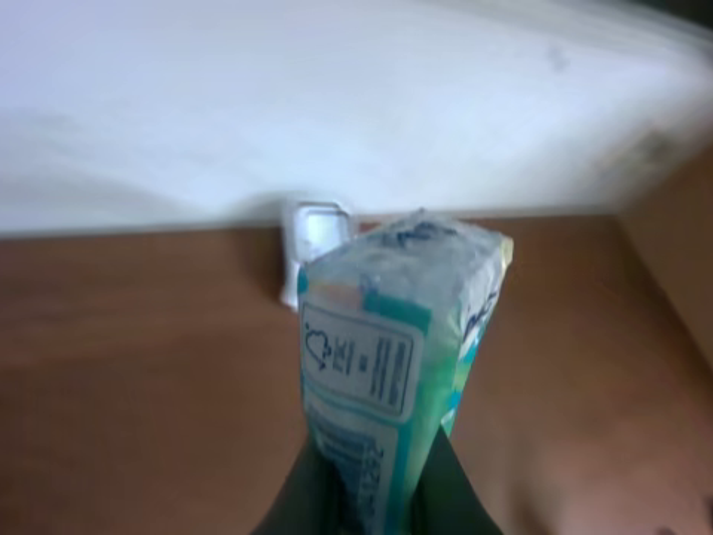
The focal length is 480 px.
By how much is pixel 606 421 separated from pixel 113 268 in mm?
745

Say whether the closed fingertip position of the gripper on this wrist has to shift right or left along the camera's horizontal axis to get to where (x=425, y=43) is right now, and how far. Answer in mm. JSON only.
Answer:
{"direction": "right", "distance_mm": 68}

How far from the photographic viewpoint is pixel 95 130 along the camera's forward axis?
18.65 inches

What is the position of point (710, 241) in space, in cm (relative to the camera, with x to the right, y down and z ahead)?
(69.8, -5.1, 90.5)

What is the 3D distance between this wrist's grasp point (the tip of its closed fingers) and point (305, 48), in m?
0.44

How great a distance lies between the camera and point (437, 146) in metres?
0.66

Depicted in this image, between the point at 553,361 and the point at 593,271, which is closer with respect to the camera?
the point at 553,361

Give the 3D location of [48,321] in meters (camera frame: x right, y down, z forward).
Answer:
(-0.325, 0.057, 0.524)

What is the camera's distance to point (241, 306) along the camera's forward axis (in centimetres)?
61.5

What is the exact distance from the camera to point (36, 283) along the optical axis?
54.1 cm

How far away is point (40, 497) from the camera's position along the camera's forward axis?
1.461ft

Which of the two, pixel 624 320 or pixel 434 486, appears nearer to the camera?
pixel 434 486

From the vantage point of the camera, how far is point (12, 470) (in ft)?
1.47

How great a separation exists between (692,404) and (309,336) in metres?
1.03

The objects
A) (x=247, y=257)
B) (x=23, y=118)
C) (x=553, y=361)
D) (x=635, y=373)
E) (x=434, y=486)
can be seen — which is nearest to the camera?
(x=434, y=486)

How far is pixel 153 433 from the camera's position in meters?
0.51

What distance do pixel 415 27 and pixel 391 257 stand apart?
47.6 centimetres

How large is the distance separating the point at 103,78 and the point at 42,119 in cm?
7.3

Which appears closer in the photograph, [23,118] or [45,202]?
[23,118]

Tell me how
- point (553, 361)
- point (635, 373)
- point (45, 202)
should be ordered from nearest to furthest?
point (45, 202) < point (553, 361) < point (635, 373)

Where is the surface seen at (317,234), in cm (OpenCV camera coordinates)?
(-5.0, -4.3, 63.0)

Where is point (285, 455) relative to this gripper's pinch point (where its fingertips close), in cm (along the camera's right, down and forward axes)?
(-8.2, 17.6, 44.6)

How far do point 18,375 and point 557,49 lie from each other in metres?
0.69

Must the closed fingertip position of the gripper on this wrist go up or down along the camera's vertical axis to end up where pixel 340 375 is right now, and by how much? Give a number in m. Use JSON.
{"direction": "up", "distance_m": 0.019}

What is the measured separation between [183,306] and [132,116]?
223mm

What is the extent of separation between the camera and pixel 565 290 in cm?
87.5

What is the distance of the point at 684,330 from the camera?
0.96 m
